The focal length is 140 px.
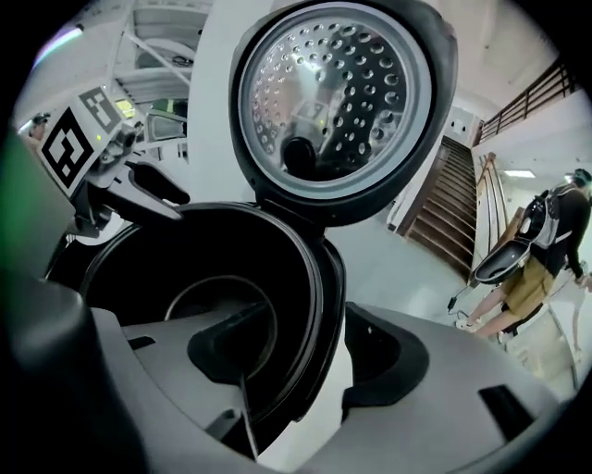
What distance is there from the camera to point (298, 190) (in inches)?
6.74

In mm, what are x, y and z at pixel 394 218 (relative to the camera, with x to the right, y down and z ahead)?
(1319, -245, 1793)

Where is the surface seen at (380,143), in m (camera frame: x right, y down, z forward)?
(0.068, -0.080, 0.100)

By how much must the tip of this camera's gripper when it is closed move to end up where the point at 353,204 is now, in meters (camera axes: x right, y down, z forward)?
(0.057, -0.084, 0.024)

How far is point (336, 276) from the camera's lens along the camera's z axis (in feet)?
0.470

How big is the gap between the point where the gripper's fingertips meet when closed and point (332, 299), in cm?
4.0

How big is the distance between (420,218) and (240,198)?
236.9cm

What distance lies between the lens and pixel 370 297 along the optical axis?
3.436 feet

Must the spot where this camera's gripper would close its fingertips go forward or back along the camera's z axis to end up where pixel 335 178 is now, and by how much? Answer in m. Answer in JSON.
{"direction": "forward", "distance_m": 0.036}

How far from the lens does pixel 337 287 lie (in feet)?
0.435

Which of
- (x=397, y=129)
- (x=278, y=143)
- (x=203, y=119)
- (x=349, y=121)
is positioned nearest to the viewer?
(x=397, y=129)

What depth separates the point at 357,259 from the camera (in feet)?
4.464

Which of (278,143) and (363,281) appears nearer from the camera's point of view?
(278,143)

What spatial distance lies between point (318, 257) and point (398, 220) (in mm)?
2064

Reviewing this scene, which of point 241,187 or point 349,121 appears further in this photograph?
point 241,187

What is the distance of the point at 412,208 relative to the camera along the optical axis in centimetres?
153.5

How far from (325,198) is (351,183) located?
0.035 meters

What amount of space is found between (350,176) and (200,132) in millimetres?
732

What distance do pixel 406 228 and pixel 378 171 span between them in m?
2.072

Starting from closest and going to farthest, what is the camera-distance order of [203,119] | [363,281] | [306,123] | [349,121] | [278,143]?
[349,121] → [306,123] → [278,143] → [203,119] → [363,281]

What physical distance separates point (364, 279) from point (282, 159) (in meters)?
1.274

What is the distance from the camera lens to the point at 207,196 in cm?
66.1

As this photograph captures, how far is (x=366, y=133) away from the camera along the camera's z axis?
103 mm

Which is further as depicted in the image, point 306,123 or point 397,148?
point 306,123

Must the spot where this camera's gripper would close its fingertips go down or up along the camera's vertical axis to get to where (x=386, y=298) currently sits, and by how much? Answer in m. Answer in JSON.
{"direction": "down", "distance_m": 0.488}

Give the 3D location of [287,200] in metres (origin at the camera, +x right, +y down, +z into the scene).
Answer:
(-0.020, -0.047, 0.181)

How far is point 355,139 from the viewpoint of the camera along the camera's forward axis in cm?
11.1
